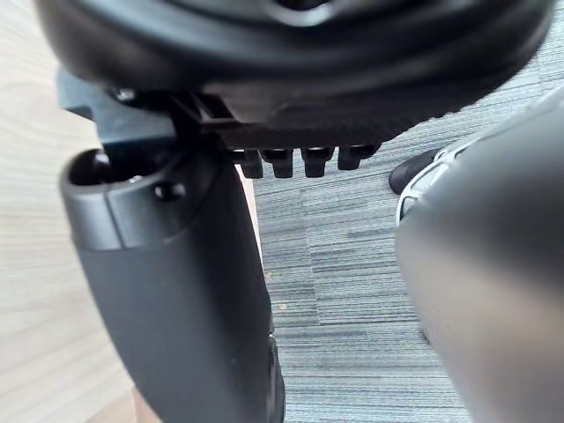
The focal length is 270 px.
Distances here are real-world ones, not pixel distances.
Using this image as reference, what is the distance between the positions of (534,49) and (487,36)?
0.01m

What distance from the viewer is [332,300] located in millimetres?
597

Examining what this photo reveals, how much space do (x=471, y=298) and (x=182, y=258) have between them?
0.14 metres

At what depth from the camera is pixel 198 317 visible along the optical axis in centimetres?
6.0

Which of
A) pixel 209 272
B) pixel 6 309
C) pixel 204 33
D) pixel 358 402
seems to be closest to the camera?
pixel 204 33

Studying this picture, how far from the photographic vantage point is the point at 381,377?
22.56 inches

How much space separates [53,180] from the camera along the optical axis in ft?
0.70

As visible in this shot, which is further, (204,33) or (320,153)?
(320,153)

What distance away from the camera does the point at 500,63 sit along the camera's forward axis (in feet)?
0.15

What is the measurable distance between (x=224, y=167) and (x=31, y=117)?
24.1cm

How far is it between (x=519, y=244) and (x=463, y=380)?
7.7cm

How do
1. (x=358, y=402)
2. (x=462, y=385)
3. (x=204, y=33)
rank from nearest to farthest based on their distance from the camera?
1. (x=204, y=33)
2. (x=462, y=385)
3. (x=358, y=402)

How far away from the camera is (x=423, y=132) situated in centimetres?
55.2

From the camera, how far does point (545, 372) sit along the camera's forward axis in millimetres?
92

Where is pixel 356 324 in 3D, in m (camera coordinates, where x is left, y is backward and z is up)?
(-0.150, -0.585, -0.241)

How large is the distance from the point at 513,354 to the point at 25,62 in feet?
1.19

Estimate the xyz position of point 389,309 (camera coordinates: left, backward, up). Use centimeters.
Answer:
(-21.5, -56.9, -20.2)

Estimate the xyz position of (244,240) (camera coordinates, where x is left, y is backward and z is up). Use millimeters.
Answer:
(12, -74, -7)

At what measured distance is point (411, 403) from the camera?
0.56 m

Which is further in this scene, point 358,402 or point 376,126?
point 358,402

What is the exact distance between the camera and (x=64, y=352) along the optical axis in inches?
8.14

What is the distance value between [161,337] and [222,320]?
0.01 meters

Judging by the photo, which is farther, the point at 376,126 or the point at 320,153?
the point at 320,153
